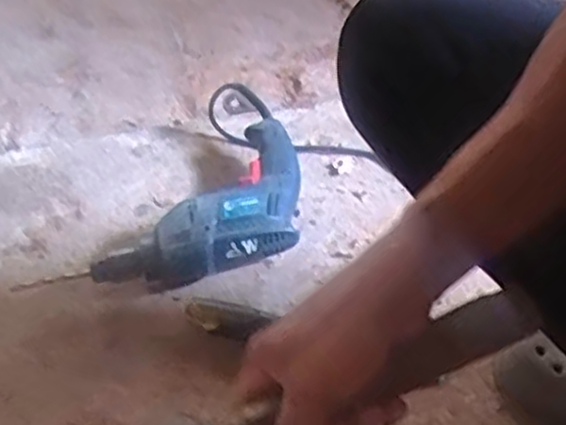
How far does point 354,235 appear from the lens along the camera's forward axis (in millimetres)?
817

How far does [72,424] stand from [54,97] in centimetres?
58.7

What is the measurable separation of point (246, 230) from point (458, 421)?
10.61 inches

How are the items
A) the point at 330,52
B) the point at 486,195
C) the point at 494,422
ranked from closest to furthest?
1. the point at 486,195
2. the point at 494,422
3. the point at 330,52

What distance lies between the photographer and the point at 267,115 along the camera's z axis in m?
0.894

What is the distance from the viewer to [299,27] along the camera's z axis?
4.122ft

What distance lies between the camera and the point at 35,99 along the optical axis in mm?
1091

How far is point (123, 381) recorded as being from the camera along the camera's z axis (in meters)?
0.680

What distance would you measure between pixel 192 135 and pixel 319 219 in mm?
225

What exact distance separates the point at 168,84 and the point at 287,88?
0.184 m

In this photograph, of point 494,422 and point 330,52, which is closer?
point 494,422

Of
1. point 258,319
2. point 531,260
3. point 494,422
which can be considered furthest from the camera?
point 258,319

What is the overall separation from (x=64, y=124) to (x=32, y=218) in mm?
232

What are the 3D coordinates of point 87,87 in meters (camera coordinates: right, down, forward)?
(-0.292, -0.186, 1.117)

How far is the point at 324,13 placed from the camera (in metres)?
1.317

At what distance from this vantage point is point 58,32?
1.233m

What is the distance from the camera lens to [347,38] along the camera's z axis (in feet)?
1.739

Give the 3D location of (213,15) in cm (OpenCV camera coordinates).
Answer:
(-11.6, -32.9, 125.7)

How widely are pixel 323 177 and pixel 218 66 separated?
0.346m

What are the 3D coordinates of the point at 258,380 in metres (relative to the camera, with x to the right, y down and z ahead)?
(-0.013, 0.091, 0.404)

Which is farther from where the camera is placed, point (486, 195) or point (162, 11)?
point (162, 11)

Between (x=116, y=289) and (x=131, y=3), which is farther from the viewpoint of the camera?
(x=131, y=3)

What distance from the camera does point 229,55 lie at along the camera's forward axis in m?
1.172
